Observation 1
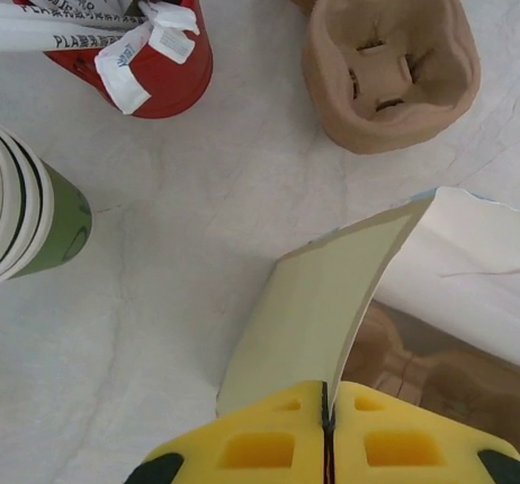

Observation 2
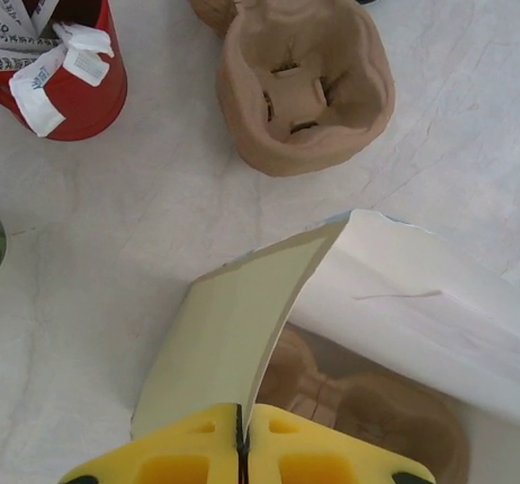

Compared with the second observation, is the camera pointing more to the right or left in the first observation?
left
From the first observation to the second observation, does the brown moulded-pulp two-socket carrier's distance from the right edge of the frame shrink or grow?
grow
